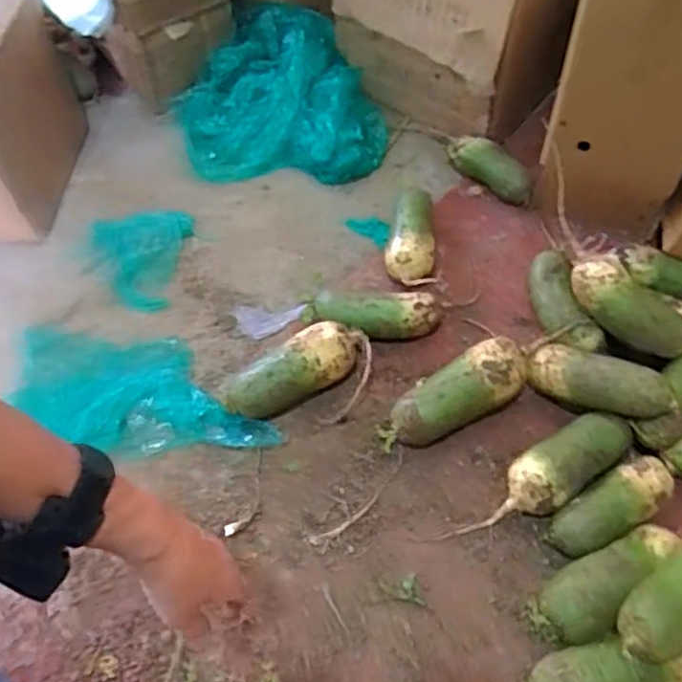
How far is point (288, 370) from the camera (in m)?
0.787
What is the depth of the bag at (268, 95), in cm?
107.3
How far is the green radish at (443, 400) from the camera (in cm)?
79.7
